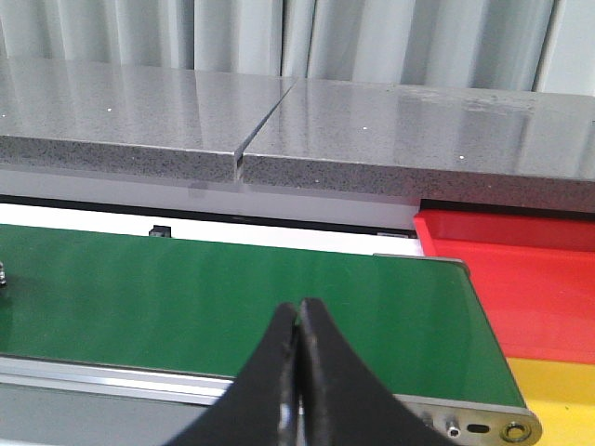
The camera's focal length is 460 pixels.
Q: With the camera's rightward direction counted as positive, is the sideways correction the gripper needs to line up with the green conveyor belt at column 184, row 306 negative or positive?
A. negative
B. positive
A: A
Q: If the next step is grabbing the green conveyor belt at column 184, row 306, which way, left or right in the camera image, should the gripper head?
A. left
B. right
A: A
